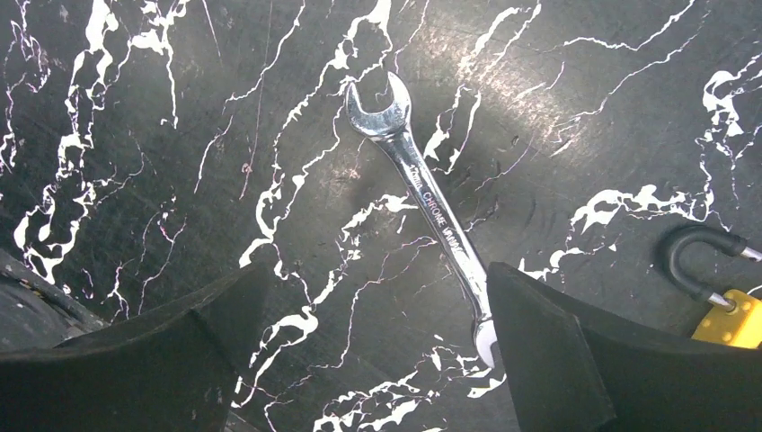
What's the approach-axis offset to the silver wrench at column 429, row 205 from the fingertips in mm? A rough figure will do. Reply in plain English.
60mm or so.
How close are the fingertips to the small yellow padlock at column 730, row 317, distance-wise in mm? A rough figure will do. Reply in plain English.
The fingertips are 187mm from the small yellow padlock at column 730, row 317.
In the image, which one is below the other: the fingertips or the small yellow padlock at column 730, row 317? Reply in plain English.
The small yellow padlock at column 730, row 317 appears below the fingertips in the image.
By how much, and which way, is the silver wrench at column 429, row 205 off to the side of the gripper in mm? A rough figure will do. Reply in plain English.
Roughly 35mm to the right.
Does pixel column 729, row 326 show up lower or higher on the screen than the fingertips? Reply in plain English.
Pixel column 729, row 326 is lower in the photo.
